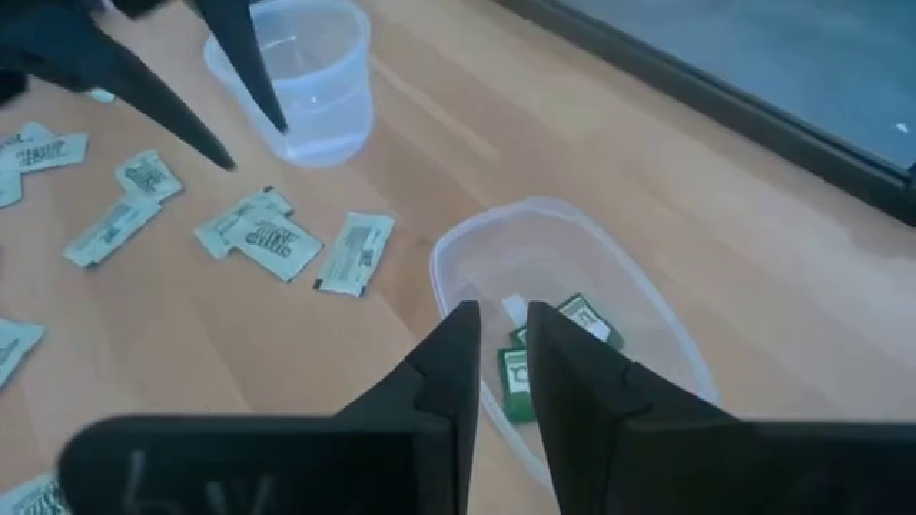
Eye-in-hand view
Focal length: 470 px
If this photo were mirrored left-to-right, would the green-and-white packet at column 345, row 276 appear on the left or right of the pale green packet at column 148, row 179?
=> Left.
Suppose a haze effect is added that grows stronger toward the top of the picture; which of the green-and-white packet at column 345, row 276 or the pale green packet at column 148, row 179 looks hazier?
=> The pale green packet.
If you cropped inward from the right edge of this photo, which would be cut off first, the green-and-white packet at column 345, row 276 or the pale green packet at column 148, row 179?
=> The green-and-white packet.
